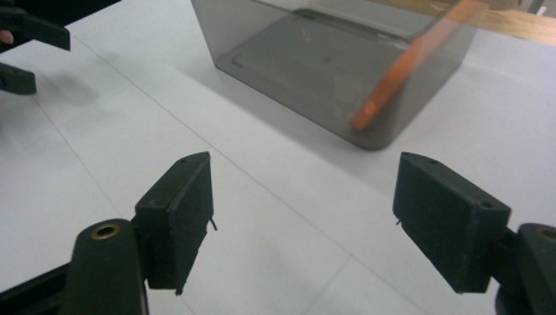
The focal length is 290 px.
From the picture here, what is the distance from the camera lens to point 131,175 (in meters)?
0.25

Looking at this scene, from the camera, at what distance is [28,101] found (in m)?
0.34

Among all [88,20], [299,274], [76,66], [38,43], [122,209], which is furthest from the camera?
[88,20]

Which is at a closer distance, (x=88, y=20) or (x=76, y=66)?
(x=76, y=66)

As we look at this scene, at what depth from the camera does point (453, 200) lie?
75mm

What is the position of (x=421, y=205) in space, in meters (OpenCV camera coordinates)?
(0.045, 0.015, 0.088)

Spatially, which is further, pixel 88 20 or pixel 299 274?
pixel 88 20

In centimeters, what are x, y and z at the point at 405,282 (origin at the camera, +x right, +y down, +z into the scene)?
(7.8, 7.5, 17.0)

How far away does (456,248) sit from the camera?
0.07 m

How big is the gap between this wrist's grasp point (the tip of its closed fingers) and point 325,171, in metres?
0.12

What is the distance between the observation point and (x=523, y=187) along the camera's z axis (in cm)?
19.7

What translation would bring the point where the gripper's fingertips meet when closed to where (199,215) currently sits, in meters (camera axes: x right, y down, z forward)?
(-0.033, 0.010, -0.024)

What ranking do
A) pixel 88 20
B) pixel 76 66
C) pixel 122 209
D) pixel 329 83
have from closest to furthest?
1. pixel 329 83
2. pixel 122 209
3. pixel 76 66
4. pixel 88 20

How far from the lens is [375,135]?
21.6 centimetres

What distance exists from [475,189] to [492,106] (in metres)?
0.22

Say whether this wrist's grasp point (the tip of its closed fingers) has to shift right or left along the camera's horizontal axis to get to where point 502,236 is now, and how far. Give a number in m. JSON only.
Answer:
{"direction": "right", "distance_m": 0.046}

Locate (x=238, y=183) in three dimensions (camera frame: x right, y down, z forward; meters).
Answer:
(-0.031, 0.020, 0.231)

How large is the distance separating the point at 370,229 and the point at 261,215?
0.252 feet

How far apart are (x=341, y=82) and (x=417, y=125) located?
3.56 inches

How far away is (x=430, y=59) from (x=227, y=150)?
6.73 inches

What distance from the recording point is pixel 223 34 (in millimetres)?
267

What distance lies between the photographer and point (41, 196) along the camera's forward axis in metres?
0.25

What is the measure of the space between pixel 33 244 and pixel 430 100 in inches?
13.78

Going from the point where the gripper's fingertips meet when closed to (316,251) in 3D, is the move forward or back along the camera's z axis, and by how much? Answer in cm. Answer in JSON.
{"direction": "forward", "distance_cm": 7.6}

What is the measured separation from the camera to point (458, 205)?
0.241 feet

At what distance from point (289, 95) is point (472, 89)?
0.17m
